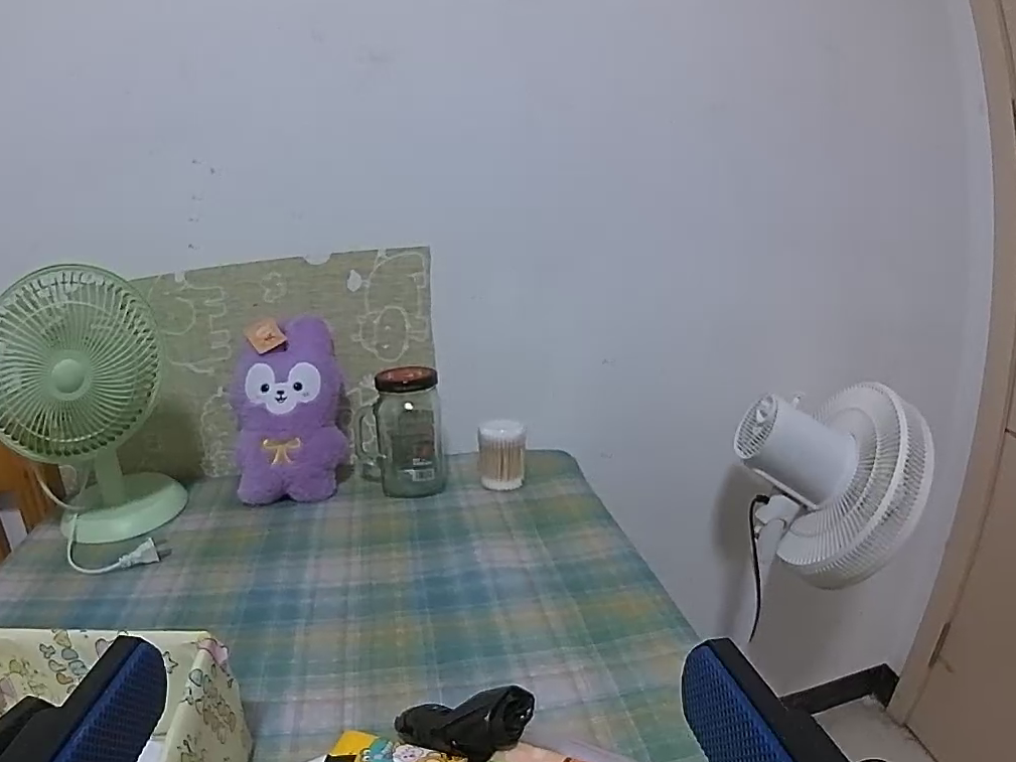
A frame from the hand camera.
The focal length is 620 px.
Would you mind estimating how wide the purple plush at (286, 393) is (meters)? 0.121 m
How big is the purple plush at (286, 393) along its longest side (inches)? 7.2 in
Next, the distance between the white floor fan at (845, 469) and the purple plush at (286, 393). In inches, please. 27.7 in
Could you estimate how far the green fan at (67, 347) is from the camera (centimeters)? 54.7 cm
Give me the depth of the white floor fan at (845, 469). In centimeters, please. 66.2 cm
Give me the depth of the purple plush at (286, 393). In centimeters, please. 70.7 cm
